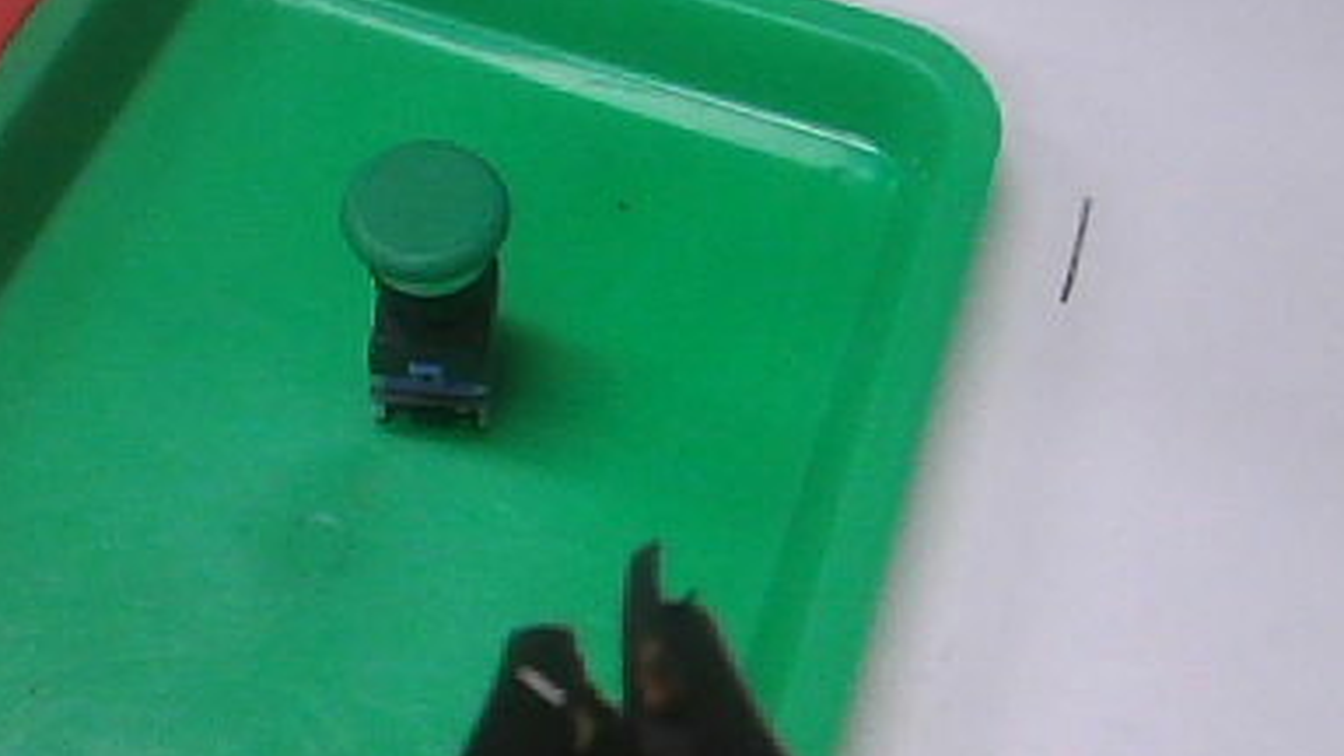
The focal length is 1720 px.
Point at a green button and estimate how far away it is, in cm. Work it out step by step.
Position in the image: (428, 204)
Edge pixels: (371, 270), (480, 161)
Apparent size = sqrt((480 - 371)**2 + (270 - 161)**2) = 154 px
Real size ~ 3.6 cm
Distance from the camera = focal length * real size / apparent size = 1720 * 3.6 / 154 = 40.2 cm
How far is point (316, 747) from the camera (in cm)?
38.8
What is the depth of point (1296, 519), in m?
0.435
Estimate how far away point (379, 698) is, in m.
0.395
